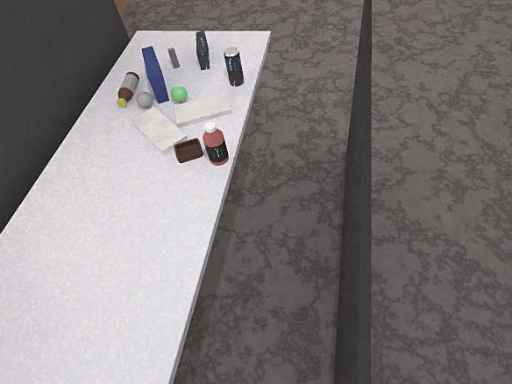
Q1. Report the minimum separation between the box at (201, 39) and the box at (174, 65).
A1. 8.2 cm

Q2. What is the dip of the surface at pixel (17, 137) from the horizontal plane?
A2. 90 deg

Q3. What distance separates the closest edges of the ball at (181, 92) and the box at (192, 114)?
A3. 1.5 cm

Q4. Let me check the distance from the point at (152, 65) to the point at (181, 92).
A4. 13.5 cm

